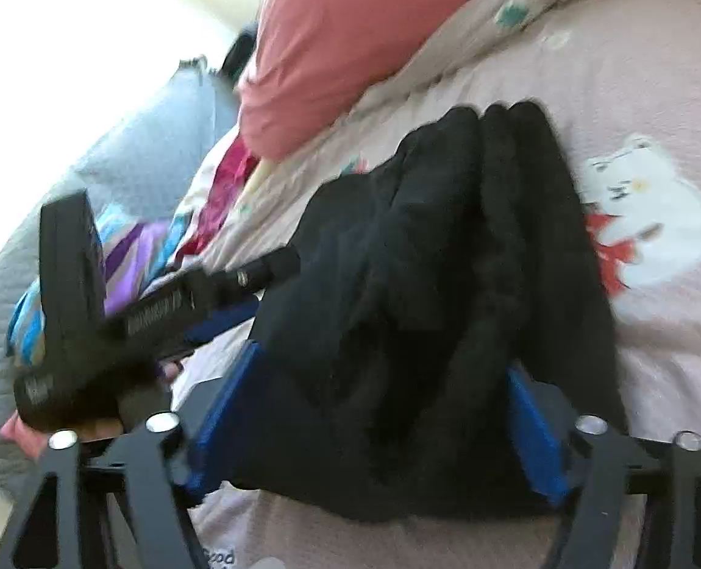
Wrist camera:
<question>How far away from the viewer does pixel (202, 360) sit (millimetres)? Just the number.</question>
<answer>477</answer>
<question>What's the distance to pixel (81, 164) from the camera position (millimetres)? Just the number.</question>
<answer>1145</answer>
<question>Okay, how far behind pixel (333, 65) does pixel (250, 20) sit (millimetres)? Just the number.</question>
<answer>1845</answer>
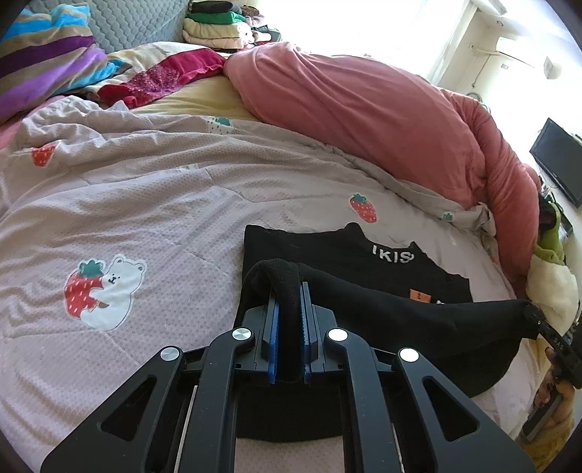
<question>How far away from the viewer does the black garment at pixel (348, 258) sit (millimetres)? Just the number.</question>
<answer>300</answer>
<question>What's the distance to the bedspread at pixel (137, 206) from the camera position (millimetres)? Just the number.</question>
<answer>238</answer>
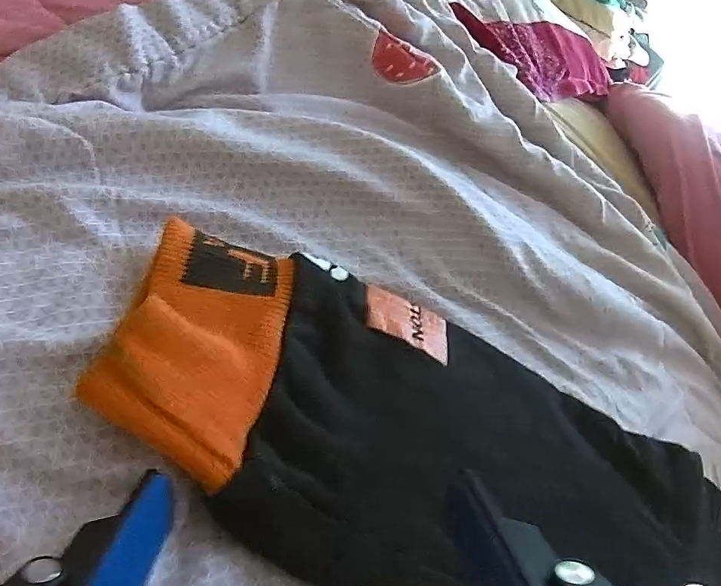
<question>How far away from the viewer does the pale lilac blanket at pixel (80, 166) sit (millimetres)? Just the number.</question>
<answer>151</answer>
<question>What's the distance to pixel (441, 522) from the camera position (millimetres)? Just the number.</question>
<answer>143</answer>
